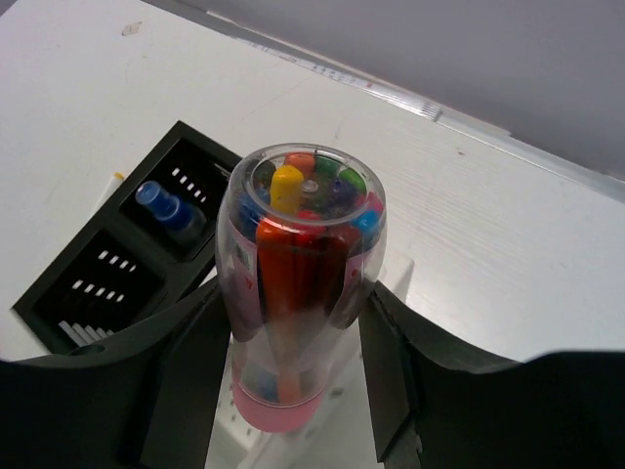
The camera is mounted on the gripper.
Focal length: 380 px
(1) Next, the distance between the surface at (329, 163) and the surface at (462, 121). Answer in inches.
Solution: 14.2in
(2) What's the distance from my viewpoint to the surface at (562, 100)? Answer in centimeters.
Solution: 34.1cm
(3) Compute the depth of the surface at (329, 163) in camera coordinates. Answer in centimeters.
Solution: 11.7cm
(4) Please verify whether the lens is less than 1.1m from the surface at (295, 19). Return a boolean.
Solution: true
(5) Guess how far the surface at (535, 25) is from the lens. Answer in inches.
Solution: 11.8in
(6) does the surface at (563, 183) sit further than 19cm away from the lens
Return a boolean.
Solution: true
